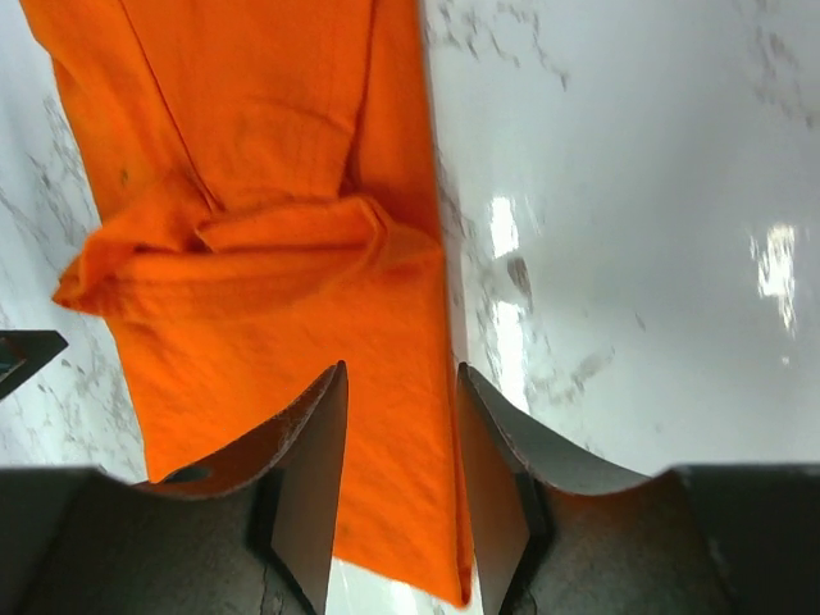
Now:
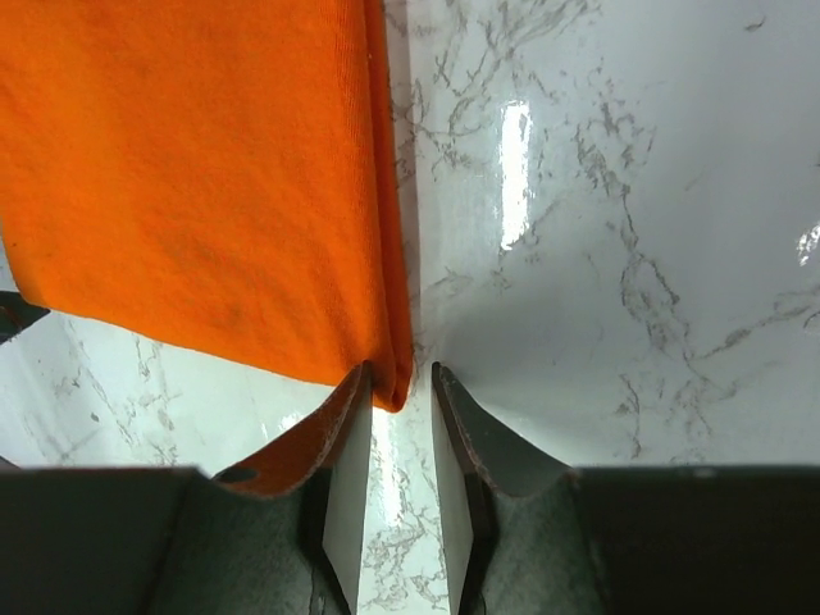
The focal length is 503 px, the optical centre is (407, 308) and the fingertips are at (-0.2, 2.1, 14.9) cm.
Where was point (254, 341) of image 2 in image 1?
[358, 549]
